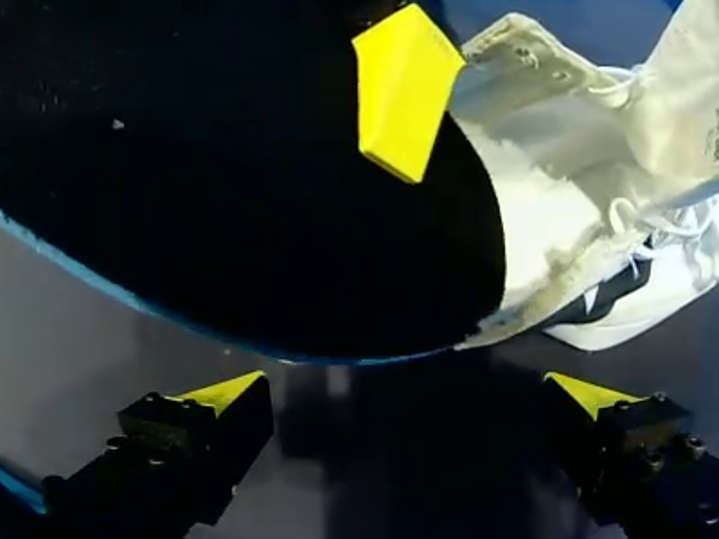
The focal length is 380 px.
1. hey which is further back, pixel (394, 505) or pixel (488, 60)
Use a full sentence.
From the camera's viewpoint, the farther of pixel (394, 505) and pixel (488, 60) is pixel (394, 505).
2. How far away from the viewer does pixel (462, 223) sit, in centimetres? Use a full sentence.
The z-distance from the camera to pixel (462, 223) is 10.6 centimeters.
3. Estimate depth: pixel (319, 148). Measure in centimetres. Use a full sentence.
The distance between the lens and pixel (319, 148) is 7.0 centimeters.
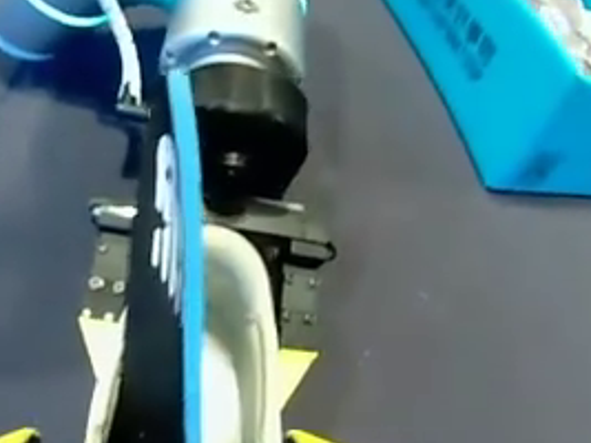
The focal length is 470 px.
4. hey which is further back, pixel (501, 379) or pixel (357, 169)
Use a full sentence.
From the camera's viewpoint, the farther of pixel (501, 379) and pixel (357, 169) is pixel (357, 169).
5. How far away from the viewer does pixel (322, 289) sit, in centimetres? Use a full sentence.
The z-distance from the camera to pixel (322, 289) is 30.2 centimeters.
6. Estimate depth: pixel (29, 83). Measure in centimetres. Use a full sentence.
The distance between the lens and pixel (29, 83) is 34.1 centimeters.
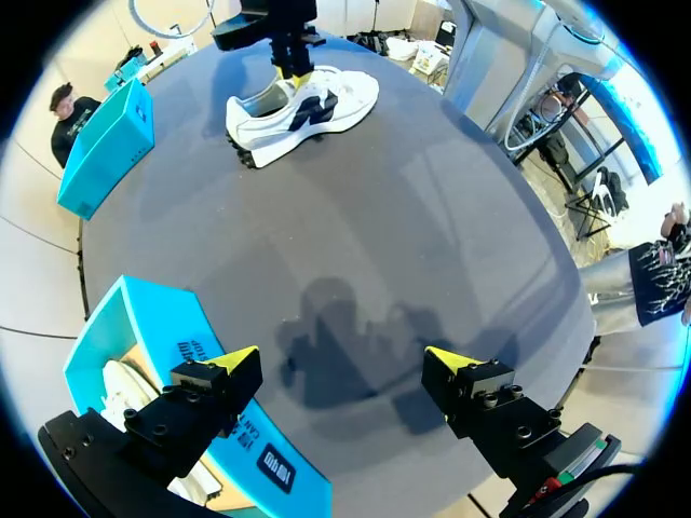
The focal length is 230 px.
7. hey which is further back, pixel (374, 344) or pixel (470, 104)
Use a full sentence.
From the camera's viewpoint, the farther of pixel (374, 344) and pixel (470, 104) is pixel (470, 104).
8. How far away from the viewer does pixel (401, 196) sit, in centimetres? Use a full sentence.
The z-distance from the camera to pixel (401, 196) is 32.8 centimeters.
9. Estimate depth: pixel (308, 236). Measure in centimetres. Use a full sentence.
The distance between the lens and pixel (308, 236) is 31.0 centimeters.
